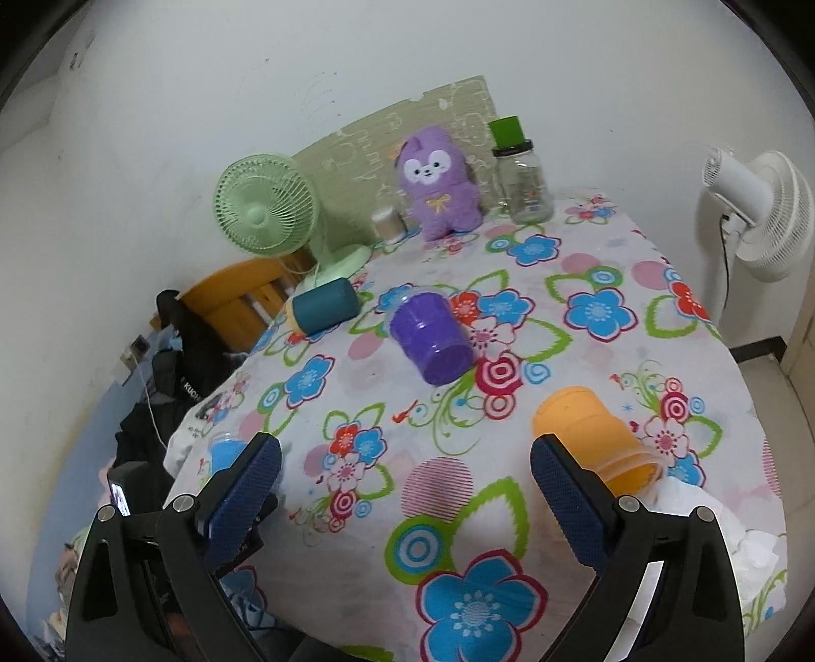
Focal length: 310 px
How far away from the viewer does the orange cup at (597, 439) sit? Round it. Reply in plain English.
About 14 centimeters.
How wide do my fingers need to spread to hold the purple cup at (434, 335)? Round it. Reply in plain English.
Looks like 6 centimeters.
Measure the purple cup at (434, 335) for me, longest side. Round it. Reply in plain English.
Around 9 centimeters, longest side.
